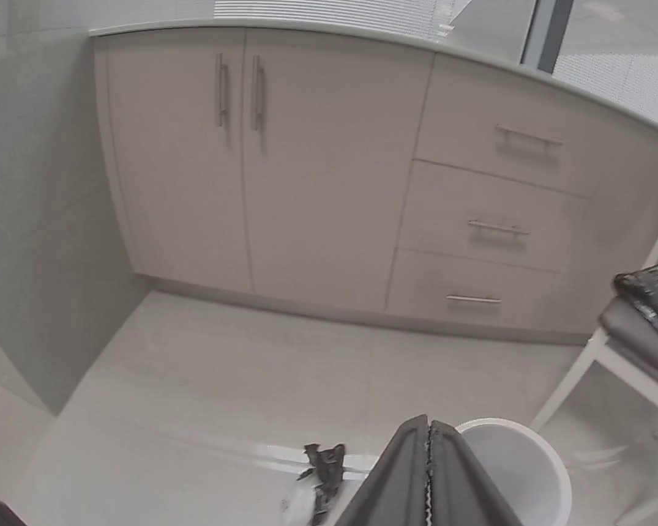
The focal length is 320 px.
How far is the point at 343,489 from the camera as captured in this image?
1.937 feet

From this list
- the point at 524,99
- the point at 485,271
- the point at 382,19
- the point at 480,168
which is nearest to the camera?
the point at 524,99

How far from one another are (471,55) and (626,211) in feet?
1.826

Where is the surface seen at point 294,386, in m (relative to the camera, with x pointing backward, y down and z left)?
(-0.810, 0.317, 0.098)

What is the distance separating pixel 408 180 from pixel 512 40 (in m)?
0.754

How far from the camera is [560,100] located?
476mm

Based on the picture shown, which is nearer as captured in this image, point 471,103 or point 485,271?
point 471,103

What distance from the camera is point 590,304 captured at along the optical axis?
2.402 feet

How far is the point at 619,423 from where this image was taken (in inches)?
24.23

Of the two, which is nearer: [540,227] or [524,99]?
[524,99]

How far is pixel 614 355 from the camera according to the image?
395 millimetres

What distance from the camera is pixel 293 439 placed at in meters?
0.691

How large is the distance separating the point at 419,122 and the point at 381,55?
0.150m

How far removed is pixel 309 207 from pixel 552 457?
70.5 cm

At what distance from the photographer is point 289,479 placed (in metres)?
0.610

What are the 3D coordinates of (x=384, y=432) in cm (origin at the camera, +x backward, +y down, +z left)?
(-69.8, 40.4, -11.3)

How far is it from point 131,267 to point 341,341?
2.273 ft

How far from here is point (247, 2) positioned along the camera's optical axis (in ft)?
3.089

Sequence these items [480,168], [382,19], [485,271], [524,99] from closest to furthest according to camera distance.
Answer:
[524,99], [480,168], [485,271], [382,19]

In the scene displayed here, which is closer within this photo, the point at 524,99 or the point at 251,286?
the point at 524,99

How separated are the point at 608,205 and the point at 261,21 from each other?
2.882 ft

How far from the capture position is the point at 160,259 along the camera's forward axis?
925mm

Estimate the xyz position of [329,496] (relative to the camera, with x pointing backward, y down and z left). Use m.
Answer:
(-0.539, 0.447, 0.024)
